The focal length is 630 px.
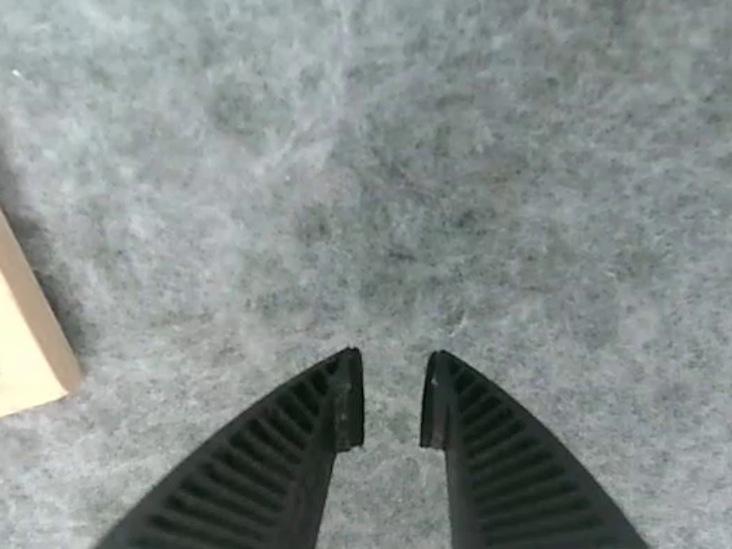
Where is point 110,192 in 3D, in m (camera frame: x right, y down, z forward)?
(-0.051, -0.017, 0.132)

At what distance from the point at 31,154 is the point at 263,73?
0.050m

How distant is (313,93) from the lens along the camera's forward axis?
0.123 meters

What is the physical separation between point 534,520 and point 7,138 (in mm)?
120

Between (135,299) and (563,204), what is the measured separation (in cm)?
9.2

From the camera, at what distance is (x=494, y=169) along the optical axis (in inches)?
4.96

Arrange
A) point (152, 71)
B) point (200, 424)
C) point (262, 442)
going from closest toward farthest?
1. point (262, 442)
2. point (152, 71)
3. point (200, 424)

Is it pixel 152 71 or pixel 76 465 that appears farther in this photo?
pixel 76 465

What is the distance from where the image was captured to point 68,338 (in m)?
0.143

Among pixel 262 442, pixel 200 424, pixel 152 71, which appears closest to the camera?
pixel 262 442

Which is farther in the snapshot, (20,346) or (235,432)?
(20,346)

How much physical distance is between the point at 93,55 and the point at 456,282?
3.28 inches

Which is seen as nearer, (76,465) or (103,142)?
(103,142)

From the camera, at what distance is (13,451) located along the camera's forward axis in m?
0.151

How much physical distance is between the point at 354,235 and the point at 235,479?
0.184 ft

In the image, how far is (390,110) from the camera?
12.4 cm

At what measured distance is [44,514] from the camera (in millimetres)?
156

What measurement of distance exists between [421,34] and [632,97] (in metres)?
0.043

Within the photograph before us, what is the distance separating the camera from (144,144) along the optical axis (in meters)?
0.129

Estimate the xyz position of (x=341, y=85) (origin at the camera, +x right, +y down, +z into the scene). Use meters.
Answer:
(-0.005, -0.036, 0.123)

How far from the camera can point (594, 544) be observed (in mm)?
80

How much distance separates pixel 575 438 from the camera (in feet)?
0.467

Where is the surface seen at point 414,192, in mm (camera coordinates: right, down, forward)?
(10, -17, 128)
